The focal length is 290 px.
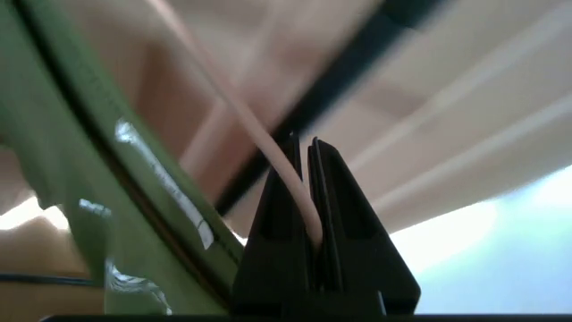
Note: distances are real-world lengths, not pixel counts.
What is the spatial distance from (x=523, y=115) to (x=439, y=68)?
0.252m

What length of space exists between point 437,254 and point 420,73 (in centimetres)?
59.0

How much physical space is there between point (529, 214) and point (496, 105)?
30.4 centimetres

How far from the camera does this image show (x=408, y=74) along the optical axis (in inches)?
17.85

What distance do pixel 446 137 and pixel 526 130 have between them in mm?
146

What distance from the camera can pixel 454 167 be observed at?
685mm

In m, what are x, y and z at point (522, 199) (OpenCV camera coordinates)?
(0.556, 0.085, 0.665)

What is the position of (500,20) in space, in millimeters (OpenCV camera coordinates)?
(285, -186, 375)

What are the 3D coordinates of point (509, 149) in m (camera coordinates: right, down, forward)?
(0.486, -0.026, 0.614)

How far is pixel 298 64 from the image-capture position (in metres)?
0.418

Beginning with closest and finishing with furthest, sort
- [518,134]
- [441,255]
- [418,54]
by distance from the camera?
[418,54]
[518,134]
[441,255]

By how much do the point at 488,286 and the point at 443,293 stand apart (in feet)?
0.402

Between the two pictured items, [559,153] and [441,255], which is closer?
[559,153]

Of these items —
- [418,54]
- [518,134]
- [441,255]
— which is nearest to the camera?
[418,54]

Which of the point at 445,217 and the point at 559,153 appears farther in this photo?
the point at 445,217

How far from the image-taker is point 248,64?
41.4cm

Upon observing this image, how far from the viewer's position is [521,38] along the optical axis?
0.405 meters

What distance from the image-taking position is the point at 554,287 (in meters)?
0.611

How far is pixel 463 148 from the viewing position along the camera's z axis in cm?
63.8

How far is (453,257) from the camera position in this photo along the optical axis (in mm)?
786

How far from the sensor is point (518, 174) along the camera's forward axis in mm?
653

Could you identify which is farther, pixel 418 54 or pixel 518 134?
pixel 518 134

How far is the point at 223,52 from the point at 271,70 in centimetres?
7.2
